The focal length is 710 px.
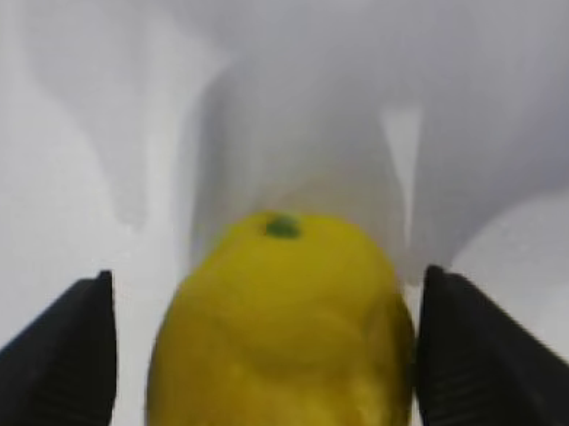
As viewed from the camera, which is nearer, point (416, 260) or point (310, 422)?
point (310, 422)

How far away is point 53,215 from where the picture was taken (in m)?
0.148

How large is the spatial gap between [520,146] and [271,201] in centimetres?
4.7

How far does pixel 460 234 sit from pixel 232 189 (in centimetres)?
4.4

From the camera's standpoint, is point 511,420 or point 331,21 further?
point 331,21

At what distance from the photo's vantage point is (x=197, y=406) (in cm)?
10.4

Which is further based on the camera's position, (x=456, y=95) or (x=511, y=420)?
(x=456, y=95)

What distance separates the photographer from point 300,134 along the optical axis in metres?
0.134

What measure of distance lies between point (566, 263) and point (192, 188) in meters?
0.071

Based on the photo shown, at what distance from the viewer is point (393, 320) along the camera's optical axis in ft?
0.379

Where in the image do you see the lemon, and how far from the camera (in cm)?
(281, 391), 10.1 cm

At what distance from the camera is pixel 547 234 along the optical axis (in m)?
0.131

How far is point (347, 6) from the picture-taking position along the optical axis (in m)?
0.126

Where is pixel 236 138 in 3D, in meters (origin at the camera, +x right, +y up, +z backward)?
(-0.009, 0.014, -0.136)

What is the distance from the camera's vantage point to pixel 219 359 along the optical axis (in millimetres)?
104

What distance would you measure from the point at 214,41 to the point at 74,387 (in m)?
0.066

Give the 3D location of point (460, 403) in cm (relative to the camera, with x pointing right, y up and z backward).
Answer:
(2.4, -2.6, -10.2)

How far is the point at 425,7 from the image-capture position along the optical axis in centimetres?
12.3
